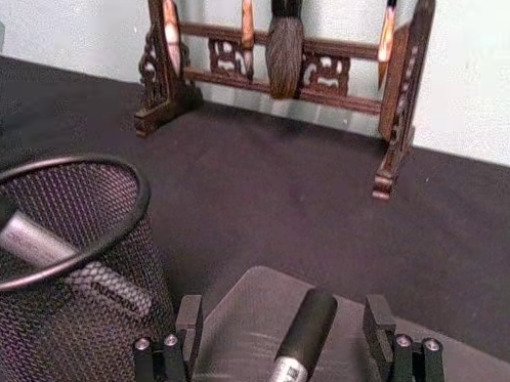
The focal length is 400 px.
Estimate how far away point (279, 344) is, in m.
0.216
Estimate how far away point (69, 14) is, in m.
0.559
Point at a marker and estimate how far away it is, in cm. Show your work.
Location: (298, 335)
Opposite edges: (286, 334), (322, 349)
Size in pixels = √((322 − 286)² + (349 − 334)²) = 39 px
Physical size ≈ 2.0 cm
Distance = focal length × physical size ÷ size in pixels = 400 × 2.0 ÷ 39 = 20.5 cm
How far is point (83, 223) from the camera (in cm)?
21.8
